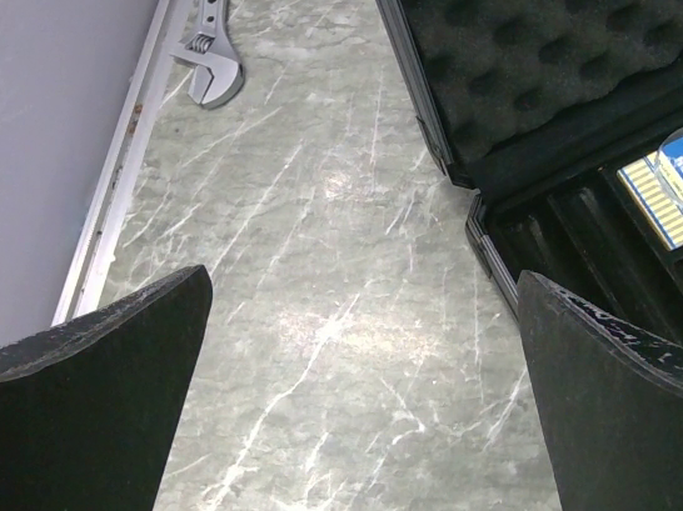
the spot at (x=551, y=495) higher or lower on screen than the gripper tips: lower
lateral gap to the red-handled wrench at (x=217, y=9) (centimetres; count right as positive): -14.4
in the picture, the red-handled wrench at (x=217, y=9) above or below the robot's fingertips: above
